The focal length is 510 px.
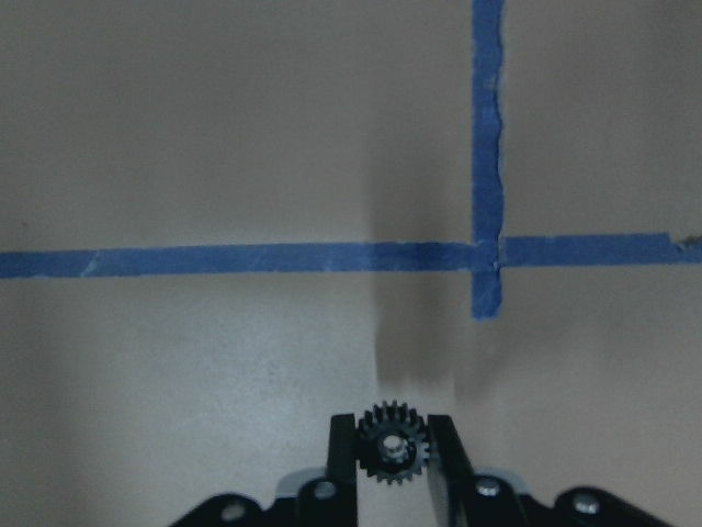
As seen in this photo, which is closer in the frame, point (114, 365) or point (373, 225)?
point (373, 225)

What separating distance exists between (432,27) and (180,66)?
8.1 centimetres

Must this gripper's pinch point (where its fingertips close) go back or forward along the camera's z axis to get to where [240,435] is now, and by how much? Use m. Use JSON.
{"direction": "forward", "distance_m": 0.030}

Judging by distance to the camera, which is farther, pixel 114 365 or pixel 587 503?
pixel 114 365

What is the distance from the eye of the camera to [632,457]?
0.564 ft

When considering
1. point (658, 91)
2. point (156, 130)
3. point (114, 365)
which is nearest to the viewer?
point (658, 91)

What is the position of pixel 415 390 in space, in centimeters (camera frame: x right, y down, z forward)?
(2.1, 4.4, 17.7)

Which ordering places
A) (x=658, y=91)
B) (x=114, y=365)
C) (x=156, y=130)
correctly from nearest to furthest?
(x=658, y=91), (x=156, y=130), (x=114, y=365)

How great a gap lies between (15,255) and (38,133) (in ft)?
0.151

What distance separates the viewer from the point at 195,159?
0.562 feet

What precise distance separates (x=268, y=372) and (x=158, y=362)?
4.2cm

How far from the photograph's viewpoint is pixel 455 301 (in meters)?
0.169

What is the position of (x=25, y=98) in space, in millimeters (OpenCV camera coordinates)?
(-113, -57, 175)

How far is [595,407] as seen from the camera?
170 mm

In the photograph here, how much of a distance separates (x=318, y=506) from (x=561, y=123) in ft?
0.412

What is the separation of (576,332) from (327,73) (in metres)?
0.115

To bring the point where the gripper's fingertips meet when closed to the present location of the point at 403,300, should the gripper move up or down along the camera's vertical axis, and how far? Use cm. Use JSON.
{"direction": "up", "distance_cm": 4.5}

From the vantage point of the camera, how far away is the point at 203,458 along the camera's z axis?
19.4 centimetres

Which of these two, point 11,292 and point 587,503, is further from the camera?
point 11,292

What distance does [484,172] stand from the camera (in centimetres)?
16.0

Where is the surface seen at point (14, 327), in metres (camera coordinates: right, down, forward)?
(-0.129, 0.024, 0.194)

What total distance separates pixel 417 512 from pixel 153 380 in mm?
109

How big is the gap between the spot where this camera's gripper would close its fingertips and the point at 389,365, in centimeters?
2.8

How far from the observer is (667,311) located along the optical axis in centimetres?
16.1

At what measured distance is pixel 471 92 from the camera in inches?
6.12

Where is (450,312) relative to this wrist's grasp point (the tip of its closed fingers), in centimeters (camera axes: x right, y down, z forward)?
(2.1, -4.1, 1.0)

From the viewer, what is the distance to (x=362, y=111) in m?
0.161
